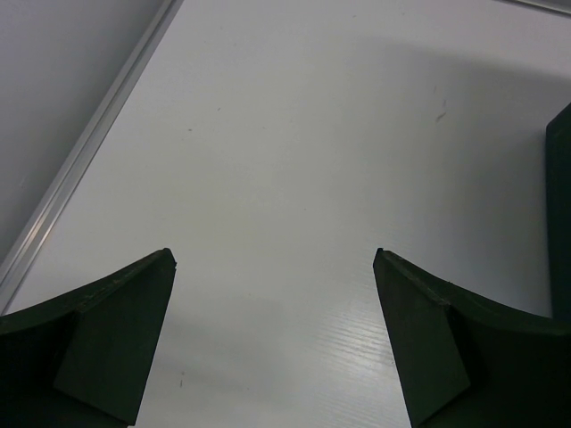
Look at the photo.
**farther from camera: the spot at pixel x=455, y=407 or the spot at pixel x=407, y=229?**
The spot at pixel x=407, y=229.

**farther from camera: the spot at pixel x=356, y=276 or the spot at pixel x=383, y=64?**
The spot at pixel x=383, y=64.

**farther from camera: the spot at pixel x=469, y=154 or the spot at pixel x=526, y=320?**
The spot at pixel x=469, y=154.

**What's the camera depth reading for the spot at pixel x=318, y=42? I need it in mm. Roughly is fine. Don't use digits.**
Four hundred thirty-two millimetres.

**How far is the spot at pixel x=356, y=276 located from the spot at pixel x=318, y=42? I need it in mm. Roughly is fine. Don't use digits.**
Two hundred ninety-three millimetres.

**From the spot at pixel x=383, y=64, how far is the spot at pixel x=407, y=229? I need it in mm. Roughly is fine. Don't use digits.**
Two hundred eleven millimetres.

